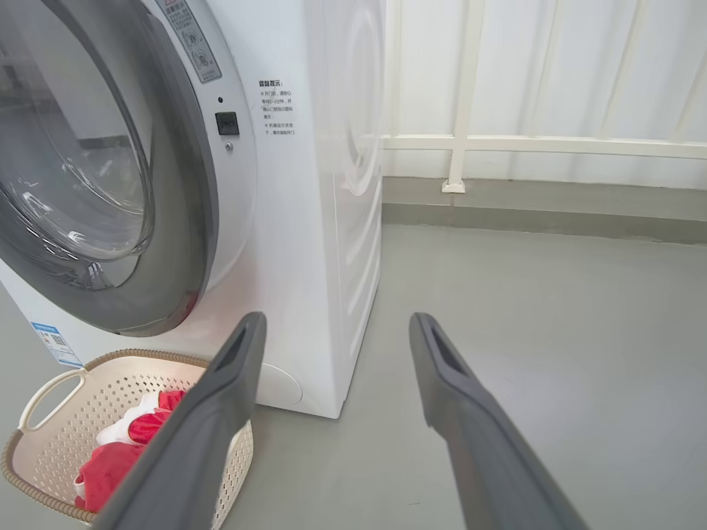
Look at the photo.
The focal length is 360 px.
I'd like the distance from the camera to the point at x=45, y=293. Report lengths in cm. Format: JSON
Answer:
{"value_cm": 51.7}
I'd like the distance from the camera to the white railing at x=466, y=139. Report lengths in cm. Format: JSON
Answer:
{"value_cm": 128.5}
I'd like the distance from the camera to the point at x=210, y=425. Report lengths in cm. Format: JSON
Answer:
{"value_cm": 6.6}
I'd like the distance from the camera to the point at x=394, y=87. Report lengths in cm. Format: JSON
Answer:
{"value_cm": 130.2}
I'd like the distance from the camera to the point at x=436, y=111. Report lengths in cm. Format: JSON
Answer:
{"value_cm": 133.6}
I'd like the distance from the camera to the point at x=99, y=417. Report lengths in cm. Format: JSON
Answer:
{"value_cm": 54.6}
